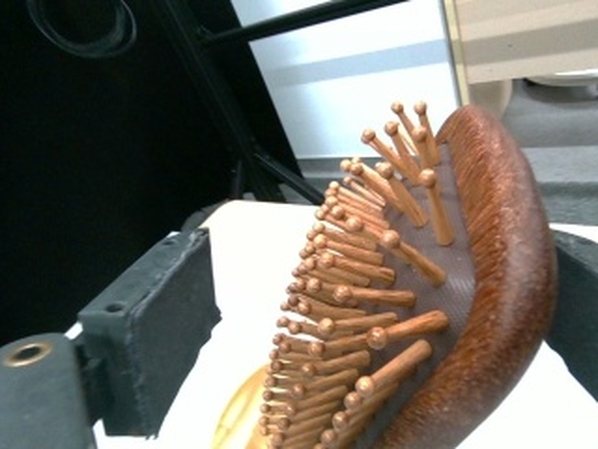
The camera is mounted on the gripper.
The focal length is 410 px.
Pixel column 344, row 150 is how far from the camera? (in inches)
Estimated at 65.5 inches.
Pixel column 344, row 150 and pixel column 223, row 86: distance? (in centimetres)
They're about 54.6 centimetres apart.
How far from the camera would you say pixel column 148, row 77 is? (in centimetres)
Somewhere near 135.6 centimetres.
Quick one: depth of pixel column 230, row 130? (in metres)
1.427 metres or so.
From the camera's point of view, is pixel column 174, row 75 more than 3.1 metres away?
No
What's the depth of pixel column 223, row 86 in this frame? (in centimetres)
I'd estimate 138.4 centimetres.
